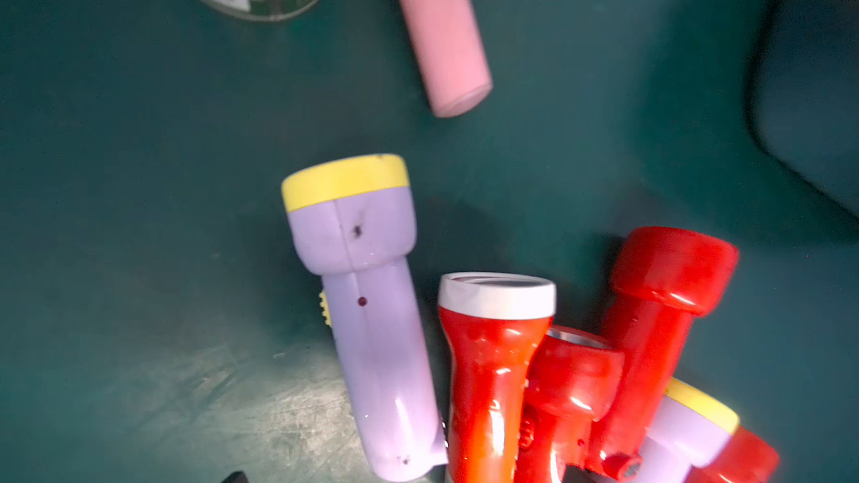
For the tin can at (254, 1), give the up-or-down offset from the gripper's boresight in the wrist image. In cm, please.

12.0cm up

how far is the tin can at (254, 1) in front of gripper along the direction its pointing
In cm, please.

7.7cm

Does the tin can at (254, 1) appear on the left or right relative to the tool tip?

left

